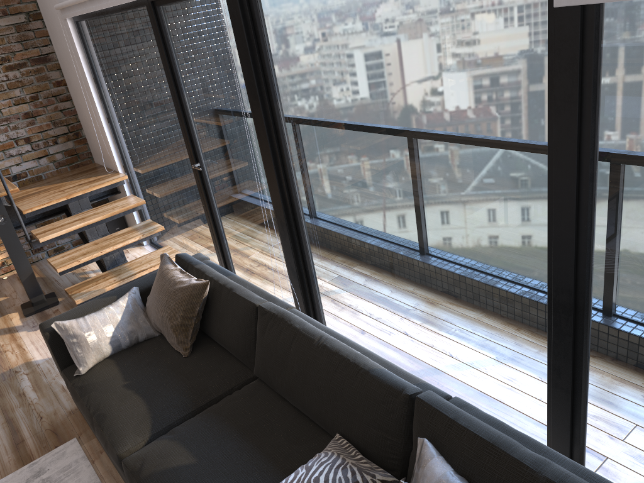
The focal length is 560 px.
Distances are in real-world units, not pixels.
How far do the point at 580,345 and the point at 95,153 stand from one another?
4.83m

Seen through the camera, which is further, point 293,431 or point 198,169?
point 198,169

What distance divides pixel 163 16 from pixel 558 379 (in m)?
2.89

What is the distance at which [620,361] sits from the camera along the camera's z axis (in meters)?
1.77

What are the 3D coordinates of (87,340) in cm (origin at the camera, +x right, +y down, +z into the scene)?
(-120, 47, 287)

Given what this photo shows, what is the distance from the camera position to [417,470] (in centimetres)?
167

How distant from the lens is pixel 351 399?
2.02 m

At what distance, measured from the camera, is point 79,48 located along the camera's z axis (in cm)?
457

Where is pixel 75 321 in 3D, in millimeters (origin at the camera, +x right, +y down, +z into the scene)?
(-1284, 369, 2900)

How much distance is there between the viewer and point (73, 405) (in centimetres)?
325

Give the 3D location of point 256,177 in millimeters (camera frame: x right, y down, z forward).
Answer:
(-376, -418, 3191)

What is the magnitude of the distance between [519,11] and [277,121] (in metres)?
1.41

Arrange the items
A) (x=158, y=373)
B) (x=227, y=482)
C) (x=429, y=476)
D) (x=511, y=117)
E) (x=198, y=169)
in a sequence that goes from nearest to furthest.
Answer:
(x=429, y=476) < (x=511, y=117) < (x=227, y=482) < (x=158, y=373) < (x=198, y=169)

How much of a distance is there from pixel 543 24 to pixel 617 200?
531 mm

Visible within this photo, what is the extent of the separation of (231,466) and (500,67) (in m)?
1.68

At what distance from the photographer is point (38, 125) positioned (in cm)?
515

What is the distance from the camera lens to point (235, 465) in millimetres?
2106

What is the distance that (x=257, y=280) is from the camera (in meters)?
3.76

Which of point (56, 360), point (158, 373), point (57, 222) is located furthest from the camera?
point (57, 222)

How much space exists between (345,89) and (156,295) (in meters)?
1.49

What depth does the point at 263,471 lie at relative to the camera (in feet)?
6.74

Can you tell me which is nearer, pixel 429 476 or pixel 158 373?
pixel 429 476

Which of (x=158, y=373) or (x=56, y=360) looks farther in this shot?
(x=56, y=360)
